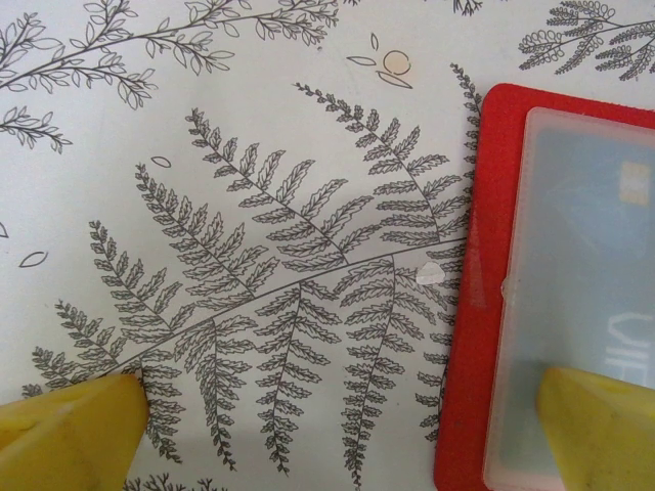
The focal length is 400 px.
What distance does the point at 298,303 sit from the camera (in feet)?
0.33

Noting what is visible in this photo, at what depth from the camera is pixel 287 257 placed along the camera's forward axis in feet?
0.33

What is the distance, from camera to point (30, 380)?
0.09 metres

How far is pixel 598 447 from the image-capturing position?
73 mm

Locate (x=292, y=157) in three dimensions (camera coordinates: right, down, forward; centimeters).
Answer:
(-1.0, -2.3, 10.4)

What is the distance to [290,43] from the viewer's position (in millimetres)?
108

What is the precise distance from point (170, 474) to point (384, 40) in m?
0.12

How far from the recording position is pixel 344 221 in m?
0.10

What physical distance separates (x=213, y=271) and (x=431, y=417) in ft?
0.21

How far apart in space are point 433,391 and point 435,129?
0.07 m

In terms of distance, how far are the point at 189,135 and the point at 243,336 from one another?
53mm

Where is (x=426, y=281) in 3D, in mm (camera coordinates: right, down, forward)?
(24, 9, 102)

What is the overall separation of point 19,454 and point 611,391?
0.341 feet

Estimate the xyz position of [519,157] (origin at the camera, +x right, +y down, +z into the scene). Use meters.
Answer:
(0.049, -0.023, 0.104)

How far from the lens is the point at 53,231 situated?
9.8 centimetres

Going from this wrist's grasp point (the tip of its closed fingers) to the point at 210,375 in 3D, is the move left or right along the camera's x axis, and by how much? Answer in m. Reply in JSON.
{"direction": "left", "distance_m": 0.031}

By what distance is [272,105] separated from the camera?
10.5 centimetres

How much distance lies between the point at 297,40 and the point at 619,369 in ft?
0.40

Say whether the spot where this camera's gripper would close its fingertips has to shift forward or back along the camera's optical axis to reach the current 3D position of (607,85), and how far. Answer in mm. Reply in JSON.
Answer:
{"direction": "forward", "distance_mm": 18}

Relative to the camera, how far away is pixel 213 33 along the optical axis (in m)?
0.11

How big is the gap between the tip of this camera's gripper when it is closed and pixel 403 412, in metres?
0.02

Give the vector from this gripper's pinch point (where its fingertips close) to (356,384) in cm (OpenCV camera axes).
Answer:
(0.5, 0.0, 0.5)
